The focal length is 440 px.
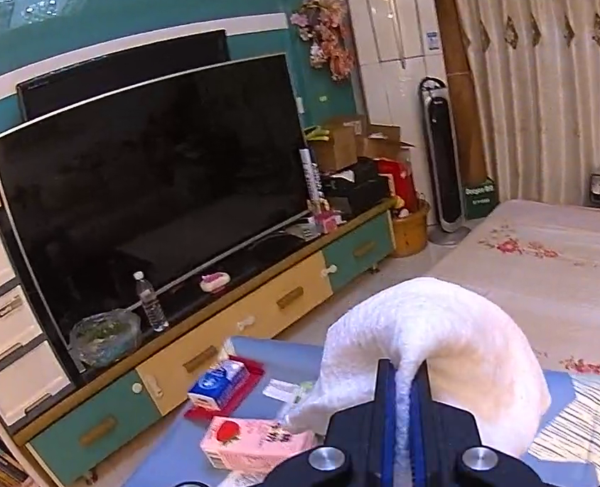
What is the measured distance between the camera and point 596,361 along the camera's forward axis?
105.3 cm

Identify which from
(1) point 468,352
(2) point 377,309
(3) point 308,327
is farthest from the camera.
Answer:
(3) point 308,327

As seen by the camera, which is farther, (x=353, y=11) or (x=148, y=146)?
(x=353, y=11)

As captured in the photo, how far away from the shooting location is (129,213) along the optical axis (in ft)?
5.730

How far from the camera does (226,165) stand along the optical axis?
6.635 feet

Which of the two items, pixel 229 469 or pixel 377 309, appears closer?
pixel 377 309

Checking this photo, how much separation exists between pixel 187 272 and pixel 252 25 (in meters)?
1.373

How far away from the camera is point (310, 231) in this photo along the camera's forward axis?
84.02 inches

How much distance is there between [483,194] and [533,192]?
36.4cm

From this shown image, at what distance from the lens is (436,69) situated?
2452 millimetres

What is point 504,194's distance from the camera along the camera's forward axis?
108.33 inches

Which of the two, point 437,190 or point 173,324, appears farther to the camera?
point 437,190

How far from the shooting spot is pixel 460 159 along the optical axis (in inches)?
102.06

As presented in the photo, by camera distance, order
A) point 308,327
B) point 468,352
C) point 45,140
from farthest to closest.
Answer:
point 308,327 > point 45,140 > point 468,352

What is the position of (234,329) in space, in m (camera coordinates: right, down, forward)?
(-0.279, 0.350, 1.779)

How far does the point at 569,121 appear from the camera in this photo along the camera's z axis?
2.277 meters

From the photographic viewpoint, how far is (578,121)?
2.242 meters

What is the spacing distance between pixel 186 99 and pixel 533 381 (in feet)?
6.354

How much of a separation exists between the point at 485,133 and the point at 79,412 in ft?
9.232

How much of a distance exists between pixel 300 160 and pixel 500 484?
2260 millimetres

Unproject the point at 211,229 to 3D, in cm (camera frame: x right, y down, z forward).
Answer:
(-41.6, -6.6, 201.8)

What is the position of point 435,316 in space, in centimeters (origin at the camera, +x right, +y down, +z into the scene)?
(3.9, 2.2, 12.3)

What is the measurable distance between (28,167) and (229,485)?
4.922 feet
